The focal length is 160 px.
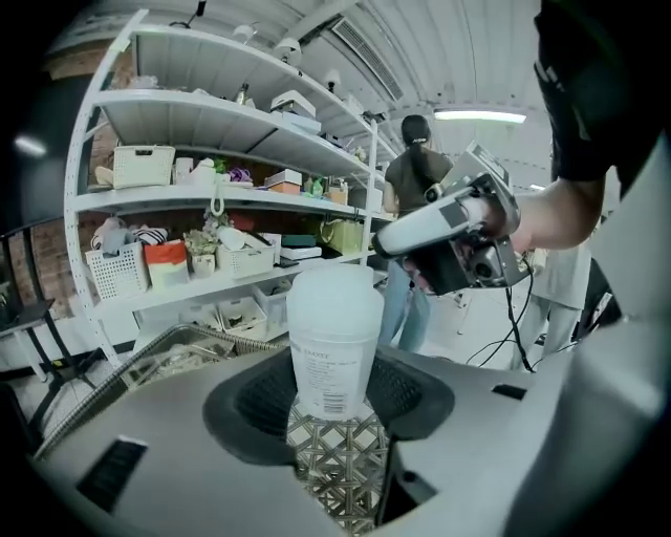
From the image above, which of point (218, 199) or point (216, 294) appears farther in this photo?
point (216, 294)

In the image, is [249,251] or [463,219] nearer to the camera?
[463,219]

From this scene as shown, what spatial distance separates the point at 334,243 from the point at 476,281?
1.26 meters

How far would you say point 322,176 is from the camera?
1677 millimetres

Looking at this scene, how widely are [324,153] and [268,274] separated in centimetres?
95.0

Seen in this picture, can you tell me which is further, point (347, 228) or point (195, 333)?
point (347, 228)

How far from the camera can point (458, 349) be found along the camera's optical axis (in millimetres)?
1083

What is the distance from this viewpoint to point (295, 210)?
150.8 centimetres

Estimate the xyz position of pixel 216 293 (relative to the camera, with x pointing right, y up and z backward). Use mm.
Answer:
(-785, -167, -945)

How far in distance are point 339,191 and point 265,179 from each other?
1.881ft

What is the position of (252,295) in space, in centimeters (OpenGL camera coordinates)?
(-59.3, -19.9, -111.4)

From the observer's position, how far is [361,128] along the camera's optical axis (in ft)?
3.91

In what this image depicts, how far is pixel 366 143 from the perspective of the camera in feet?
4.90

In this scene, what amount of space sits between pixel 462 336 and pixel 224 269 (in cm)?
203.9

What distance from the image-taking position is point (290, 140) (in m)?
0.82

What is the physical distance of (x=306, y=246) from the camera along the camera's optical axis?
1135mm

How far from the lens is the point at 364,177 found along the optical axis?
5.011 feet
